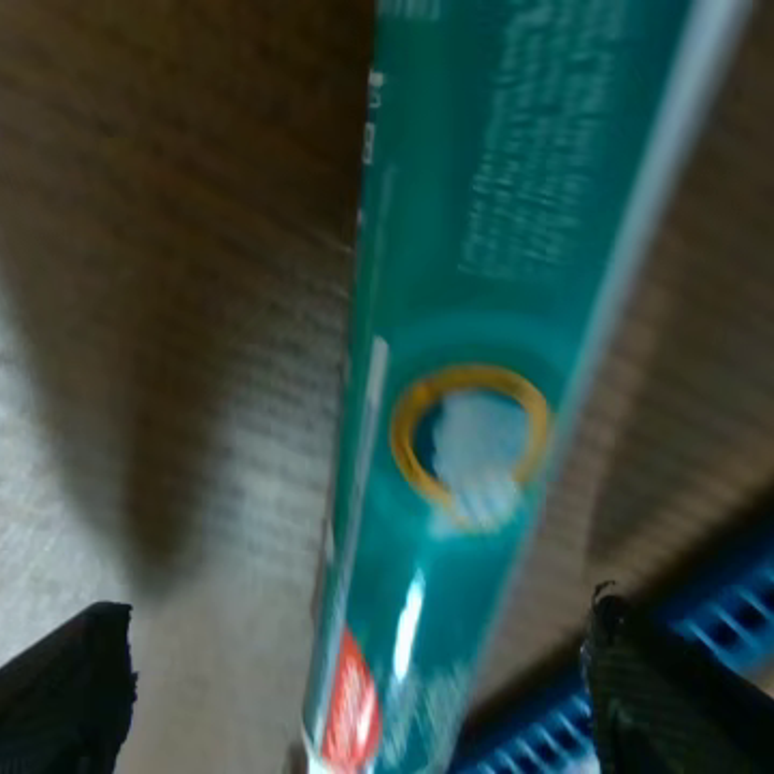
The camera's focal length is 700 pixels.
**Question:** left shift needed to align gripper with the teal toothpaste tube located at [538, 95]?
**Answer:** no

